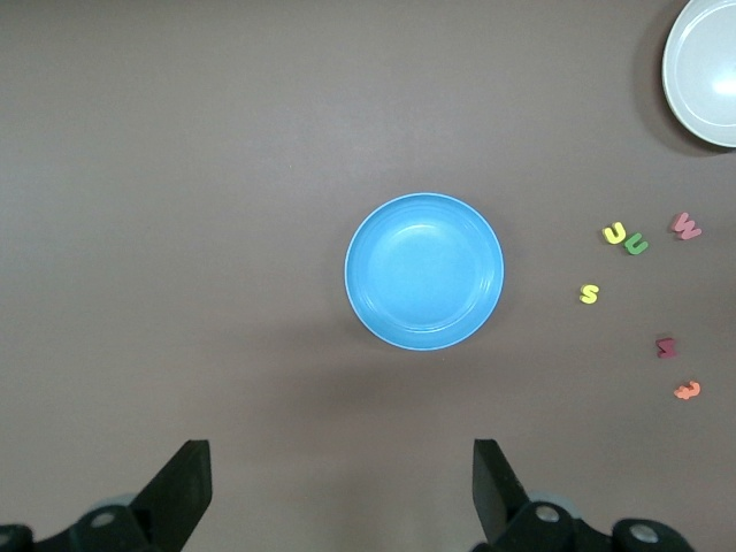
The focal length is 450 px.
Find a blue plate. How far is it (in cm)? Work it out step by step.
Location: (426, 258)
Edges: (345, 271), (503, 271)
Size in the image = 503 - 345 = 158 px
Actual size ≈ 19.5 cm
Distance = focal length * actual size / size in the image = 450 * 19.5 / 158 = 55.5 cm
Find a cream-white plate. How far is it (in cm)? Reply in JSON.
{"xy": [698, 63], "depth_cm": 52.6}
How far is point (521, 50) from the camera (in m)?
0.536
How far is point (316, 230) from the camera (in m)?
0.570
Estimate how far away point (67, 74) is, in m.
0.545
